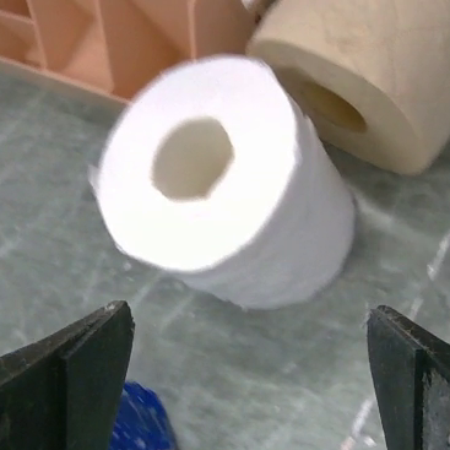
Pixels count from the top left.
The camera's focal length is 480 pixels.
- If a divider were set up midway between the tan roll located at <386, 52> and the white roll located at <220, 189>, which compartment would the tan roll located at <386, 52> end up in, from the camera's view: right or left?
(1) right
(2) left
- (1) right
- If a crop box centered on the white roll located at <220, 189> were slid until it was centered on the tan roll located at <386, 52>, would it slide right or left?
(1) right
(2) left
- (1) right
